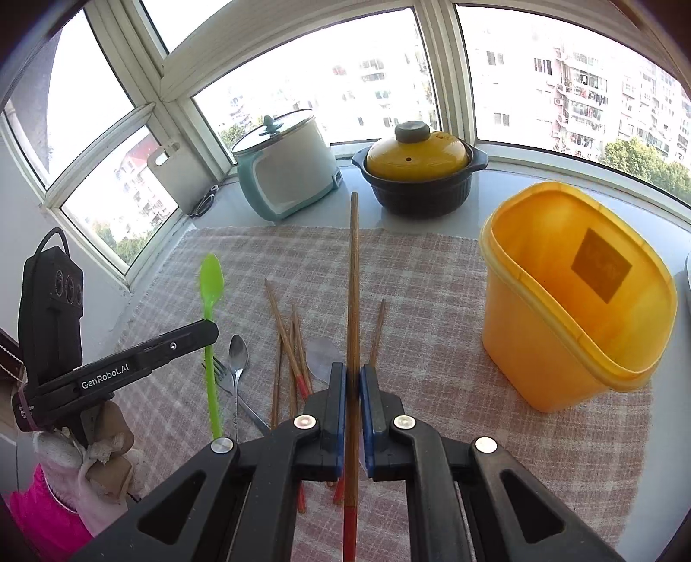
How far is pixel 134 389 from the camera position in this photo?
13.75 inches

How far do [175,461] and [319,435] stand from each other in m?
0.334

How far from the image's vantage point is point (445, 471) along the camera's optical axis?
55mm

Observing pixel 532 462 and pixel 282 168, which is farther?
pixel 282 168

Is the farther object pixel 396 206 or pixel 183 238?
pixel 183 238

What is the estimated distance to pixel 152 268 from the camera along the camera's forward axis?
1.857 feet

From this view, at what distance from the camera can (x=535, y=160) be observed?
1.130ft

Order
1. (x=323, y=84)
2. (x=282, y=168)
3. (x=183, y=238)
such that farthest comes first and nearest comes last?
(x=183, y=238) → (x=323, y=84) → (x=282, y=168)

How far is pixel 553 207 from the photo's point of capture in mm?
150

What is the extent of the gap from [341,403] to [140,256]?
2.580 feet

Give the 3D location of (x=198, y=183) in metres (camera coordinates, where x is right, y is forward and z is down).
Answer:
(-0.455, 0.661, -0.357)

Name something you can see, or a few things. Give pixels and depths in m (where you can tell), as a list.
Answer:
- bench [432,260]: 0.310 m
- clear plastic spoon [322,359]

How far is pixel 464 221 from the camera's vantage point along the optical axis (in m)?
0.332

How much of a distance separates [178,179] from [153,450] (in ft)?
2.272

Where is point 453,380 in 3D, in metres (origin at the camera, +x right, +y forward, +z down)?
(0.098, 0.227, 0.074)

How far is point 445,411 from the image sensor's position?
0.701 feet

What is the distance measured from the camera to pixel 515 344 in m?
0.160

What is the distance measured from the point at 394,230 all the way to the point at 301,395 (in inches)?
9.68
